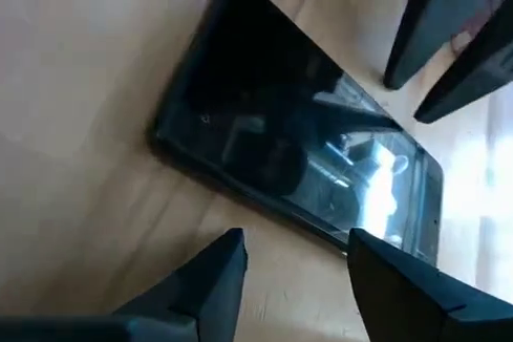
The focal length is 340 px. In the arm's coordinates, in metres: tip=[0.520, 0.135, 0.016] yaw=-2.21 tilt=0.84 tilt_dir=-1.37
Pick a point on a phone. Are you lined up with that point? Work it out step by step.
Phone: pixel (295, 178)
Where the gripper would land, going straight down: (285, 247)
Error right in the image ≈ -0.001 m
Error up in the image ≈ 0.023 m
Image right, in the arm's axes = (cos(yaw), sin(yaw)) = (cos(-2.21), sin(-2.21)) = (-0.597, -0.803)
Image up, in the arm's axes = (-sin(yaw), cos(yaw)) = (0.803, -0.597)
Move = error right * image right + error up * image up = -0.001 * (-0.597, -0.803) + 0.023 * (0.803, -0.597) = (0.019, -0.013) m
Target = tip + move = (0.520, 0.135) + (0.019, -0.013) = (0.539, 0.122) m
Length of the move = sqrt(0.019^2 + (-0.013)^2) = 0.023 m
Lined up (within 0.02 m)? 0.023 >= 0.02, so no
